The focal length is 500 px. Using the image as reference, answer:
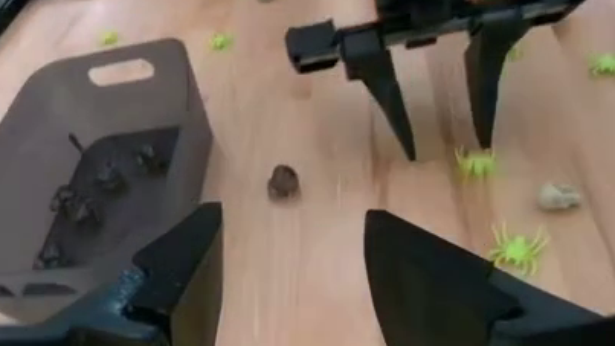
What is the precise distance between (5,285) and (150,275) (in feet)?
0.777

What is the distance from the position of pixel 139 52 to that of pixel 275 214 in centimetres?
16.4

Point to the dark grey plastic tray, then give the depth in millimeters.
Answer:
[26,186], 344 millimeters

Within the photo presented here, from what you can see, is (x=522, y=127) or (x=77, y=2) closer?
(x=522, y=127)

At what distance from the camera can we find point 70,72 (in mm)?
378

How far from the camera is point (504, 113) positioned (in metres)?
0.357

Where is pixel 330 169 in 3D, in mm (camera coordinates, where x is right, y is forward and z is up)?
(15, 354, 3)

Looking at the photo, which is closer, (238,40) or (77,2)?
(238,40)

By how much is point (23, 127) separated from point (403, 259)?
352 mm

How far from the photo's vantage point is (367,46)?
31.0 cm

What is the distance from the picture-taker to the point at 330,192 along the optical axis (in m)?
0.340

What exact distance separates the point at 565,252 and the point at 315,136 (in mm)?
176

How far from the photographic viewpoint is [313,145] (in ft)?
1.221

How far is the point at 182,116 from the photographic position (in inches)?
15.84

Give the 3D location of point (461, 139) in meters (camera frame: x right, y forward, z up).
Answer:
(0.102, 0.348, 0.023)

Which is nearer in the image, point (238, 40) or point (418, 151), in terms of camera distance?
point (418, 151)

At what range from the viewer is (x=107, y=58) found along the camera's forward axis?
36.9 centimetres

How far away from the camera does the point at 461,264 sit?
78 millimetres
